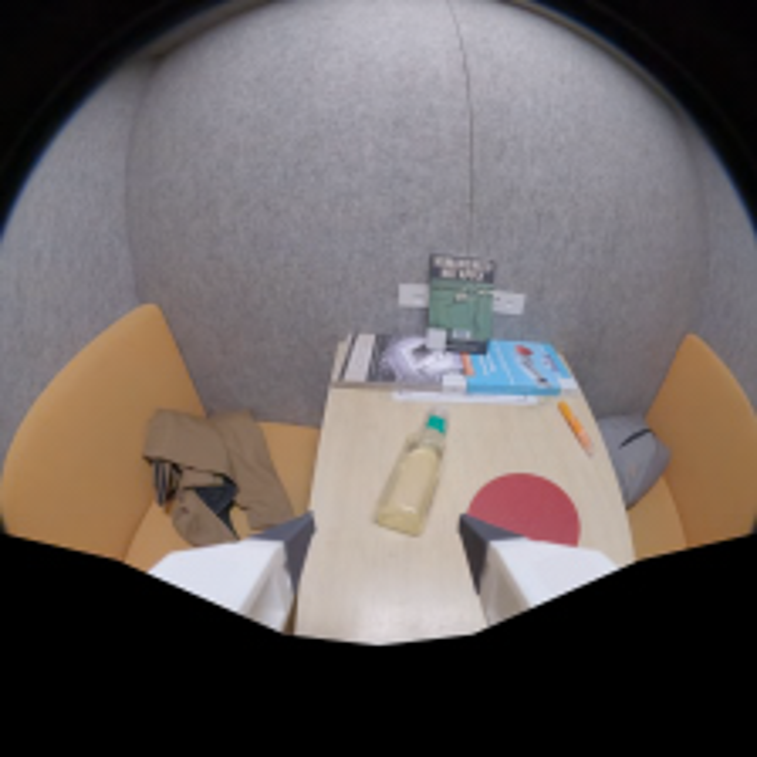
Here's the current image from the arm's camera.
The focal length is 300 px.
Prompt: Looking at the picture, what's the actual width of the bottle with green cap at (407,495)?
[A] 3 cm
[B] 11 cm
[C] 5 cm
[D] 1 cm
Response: [C] 5 cm

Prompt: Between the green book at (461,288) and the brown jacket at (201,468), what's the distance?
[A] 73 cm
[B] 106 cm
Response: [A] 73 cm

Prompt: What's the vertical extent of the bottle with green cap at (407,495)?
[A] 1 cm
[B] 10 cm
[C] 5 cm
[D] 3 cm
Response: [C] 5 cm

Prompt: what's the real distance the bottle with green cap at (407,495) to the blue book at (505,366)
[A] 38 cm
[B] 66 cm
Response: [A] 38 cm

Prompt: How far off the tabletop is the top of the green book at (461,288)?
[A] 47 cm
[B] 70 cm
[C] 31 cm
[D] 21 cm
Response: [D] 21 cm

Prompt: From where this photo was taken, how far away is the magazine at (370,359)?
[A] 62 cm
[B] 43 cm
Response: [A] 62 cm

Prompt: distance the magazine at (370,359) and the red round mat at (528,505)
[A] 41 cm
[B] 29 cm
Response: [A] 41 cm

